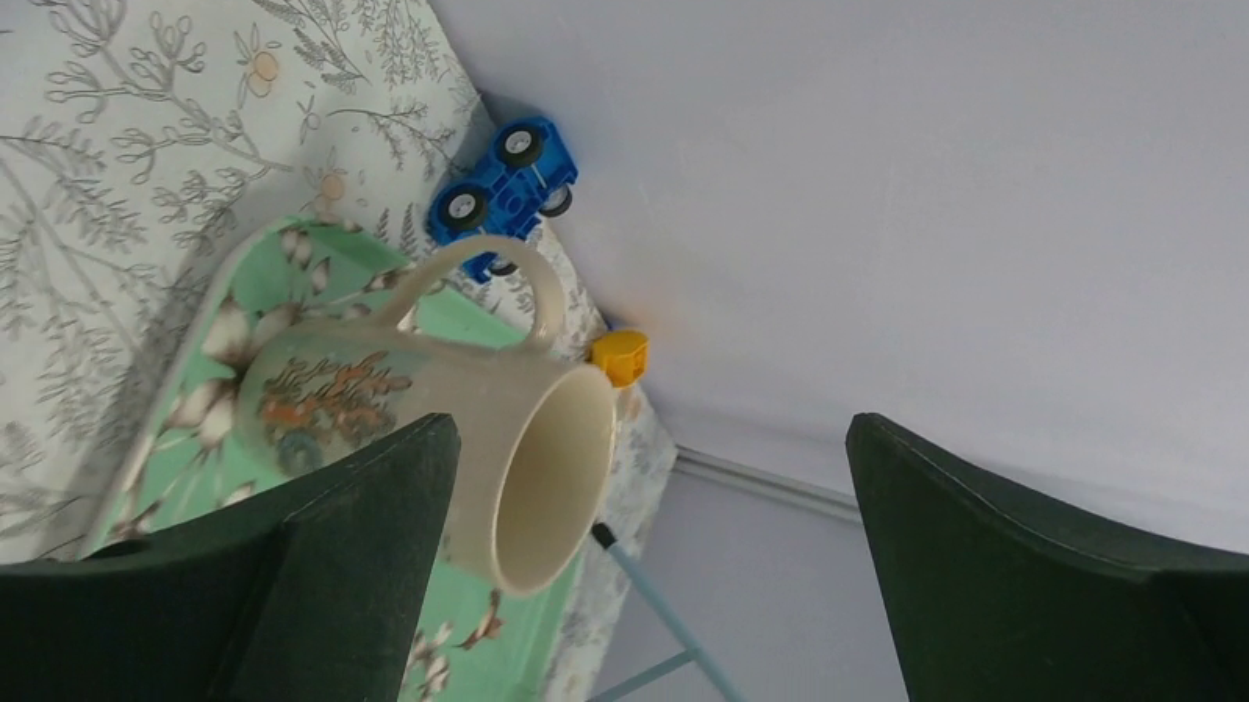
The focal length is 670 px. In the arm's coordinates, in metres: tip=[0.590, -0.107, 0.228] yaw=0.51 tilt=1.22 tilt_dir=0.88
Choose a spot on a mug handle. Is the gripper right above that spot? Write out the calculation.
Mug handle: pixel (457, 252)
Going straight down, the gripper lands at: (58, 272)
Gap right in the image: about 0.092 m
Gap up in the image: about -0.017 m (measured in the arm's xy plane; from this camera angle, the point appears above the landing spot)
Image right, in the arm's axes = (cos(yaw), sin(yaw)) = (cos(0.51), sin(0.51)) = (0.873, 0.488)
Image up, in the arm's axes = (-sin(yaw), cos(yaw)) = (-0.488, 0.873)
Move = gap right * image right + gap up * image up = 0.092 * (0.873, 0.488) + (-0.017) * (-0.488, 0.873) = (0.089, 0.030) m
Goal = tip + move = (0.590, -0.107) + (0.089, 0.030) = (0.679, -0.077) m
Length of the move = sqrt(0.089^2 + 0.030^2) = 0.094 m
Lined up (within 0.02 m)? 0.094 >= 0.02, so no
